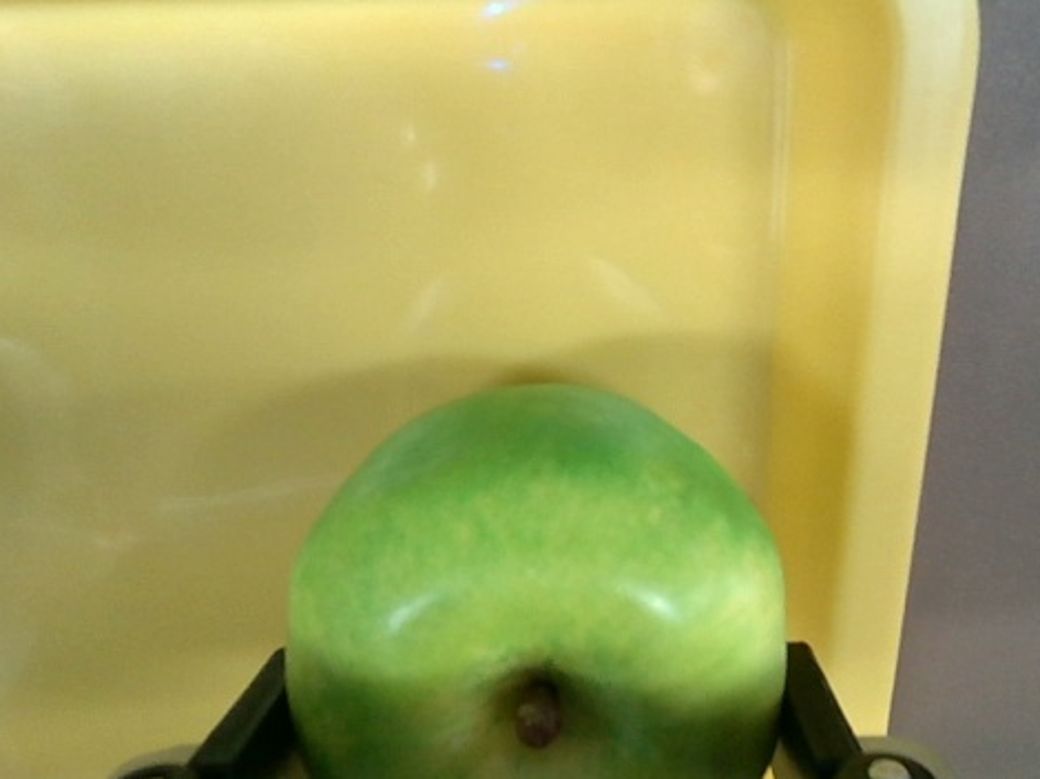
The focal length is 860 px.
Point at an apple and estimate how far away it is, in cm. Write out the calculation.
Location: (538, 636)
Edges: (288, 634), (784, 634)
Apparent size = 784 - 288 = 496 px
True size: about 7.4 cm
Distance = focal length * true size / apparent size = 860 * 7.4 / 496 = 12.8 cm
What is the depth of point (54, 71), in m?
0.145
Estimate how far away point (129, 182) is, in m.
0.153
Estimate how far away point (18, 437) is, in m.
0.169
